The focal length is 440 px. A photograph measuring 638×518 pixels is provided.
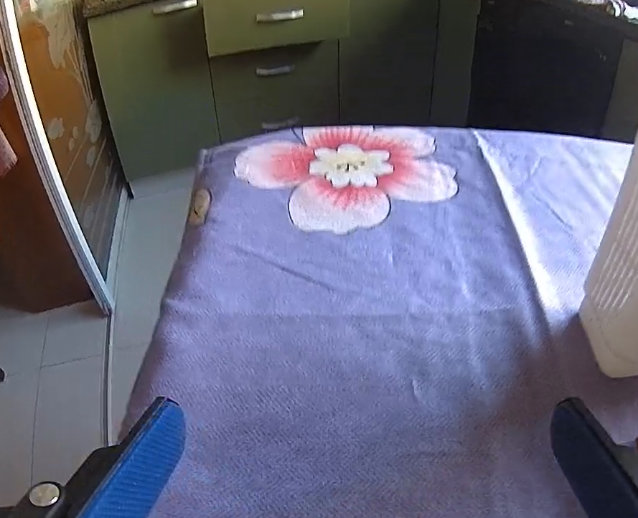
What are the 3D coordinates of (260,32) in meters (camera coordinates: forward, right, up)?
(1.293, -0.203, 0.731)

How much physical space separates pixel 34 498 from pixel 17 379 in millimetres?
1330

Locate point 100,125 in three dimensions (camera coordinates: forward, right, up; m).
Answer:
(1.401, -0.791, 0.481)

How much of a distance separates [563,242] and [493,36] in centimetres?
123.5

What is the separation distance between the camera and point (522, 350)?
7.61 inches

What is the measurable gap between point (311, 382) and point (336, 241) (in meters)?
0.099

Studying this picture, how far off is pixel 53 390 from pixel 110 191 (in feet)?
2.357

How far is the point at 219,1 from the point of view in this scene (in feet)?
3.924

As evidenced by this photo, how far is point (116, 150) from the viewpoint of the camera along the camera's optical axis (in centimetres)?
159.4

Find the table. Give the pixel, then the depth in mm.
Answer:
(342,313), 221 mm

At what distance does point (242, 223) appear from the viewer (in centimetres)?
28.3

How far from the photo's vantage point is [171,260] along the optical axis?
1.387m

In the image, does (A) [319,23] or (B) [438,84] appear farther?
(B) [438,84]

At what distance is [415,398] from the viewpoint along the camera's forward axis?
7.10 inches

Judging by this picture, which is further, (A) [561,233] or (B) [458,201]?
(B) [458,201]

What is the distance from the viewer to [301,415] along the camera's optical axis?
179 millimetres

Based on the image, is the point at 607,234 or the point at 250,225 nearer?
the point at 607,234

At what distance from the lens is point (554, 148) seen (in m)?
0.349
